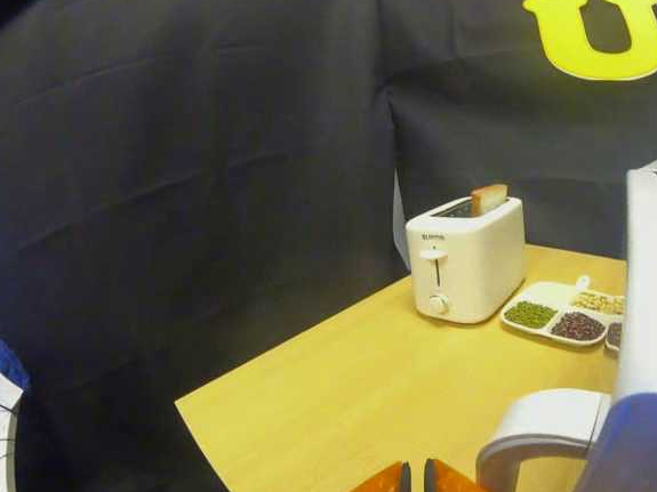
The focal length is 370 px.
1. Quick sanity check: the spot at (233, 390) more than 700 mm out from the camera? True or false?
false
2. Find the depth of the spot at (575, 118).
639 mm
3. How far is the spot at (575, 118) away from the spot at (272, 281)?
812 mm
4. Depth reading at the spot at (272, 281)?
900 mm
